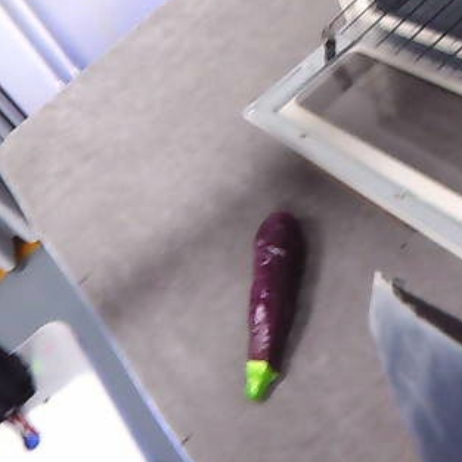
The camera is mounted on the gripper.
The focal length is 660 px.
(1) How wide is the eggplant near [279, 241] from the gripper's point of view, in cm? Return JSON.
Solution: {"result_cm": 4.0}
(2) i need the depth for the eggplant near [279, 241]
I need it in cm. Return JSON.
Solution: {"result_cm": 58.1}
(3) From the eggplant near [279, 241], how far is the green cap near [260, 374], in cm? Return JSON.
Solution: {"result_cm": 11.4}
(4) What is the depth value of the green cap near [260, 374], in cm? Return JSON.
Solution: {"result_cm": 53.3}
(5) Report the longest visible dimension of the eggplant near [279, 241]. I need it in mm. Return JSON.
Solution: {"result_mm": 156}
